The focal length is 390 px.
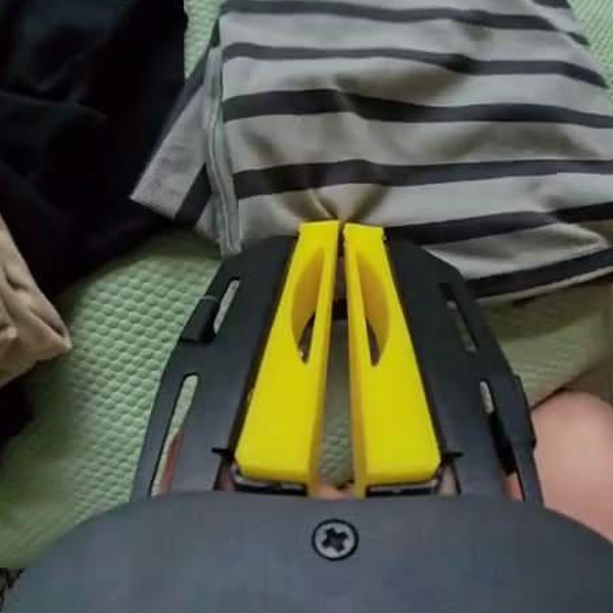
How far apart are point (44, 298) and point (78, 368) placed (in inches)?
2.12

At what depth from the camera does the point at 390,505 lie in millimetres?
55

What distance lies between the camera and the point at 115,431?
8.27 inches

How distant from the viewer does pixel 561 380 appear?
0.228 metres

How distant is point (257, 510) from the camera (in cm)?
5.5

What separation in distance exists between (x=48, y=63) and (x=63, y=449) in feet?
0.745

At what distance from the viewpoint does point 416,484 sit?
2.61 inches

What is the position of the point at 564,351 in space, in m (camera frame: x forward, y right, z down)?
(0.226, 0.174, 0.036)

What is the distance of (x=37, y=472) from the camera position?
20.5 centimetres

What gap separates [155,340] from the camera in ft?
0.695

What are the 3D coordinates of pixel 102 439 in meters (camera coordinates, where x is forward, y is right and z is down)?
(0.209, -0.122, 0.082)

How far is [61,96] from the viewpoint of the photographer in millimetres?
168

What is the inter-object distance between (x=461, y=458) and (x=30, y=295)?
0.191m

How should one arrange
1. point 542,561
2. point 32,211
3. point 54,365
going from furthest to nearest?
point 54,365 → point 32,211 → point 542,561

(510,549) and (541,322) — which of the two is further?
(541,322)

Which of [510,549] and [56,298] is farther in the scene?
[56,298]

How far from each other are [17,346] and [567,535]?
0.208 m

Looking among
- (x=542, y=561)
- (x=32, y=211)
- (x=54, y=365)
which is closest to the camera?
(x=542, y=561)

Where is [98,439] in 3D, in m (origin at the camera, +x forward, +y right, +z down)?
(0.209, -0.125, 0.082)

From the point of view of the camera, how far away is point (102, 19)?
17.4cm

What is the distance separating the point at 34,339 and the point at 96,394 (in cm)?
5.8

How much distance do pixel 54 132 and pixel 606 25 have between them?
451 mm

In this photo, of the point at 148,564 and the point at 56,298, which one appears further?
the point at 56,298
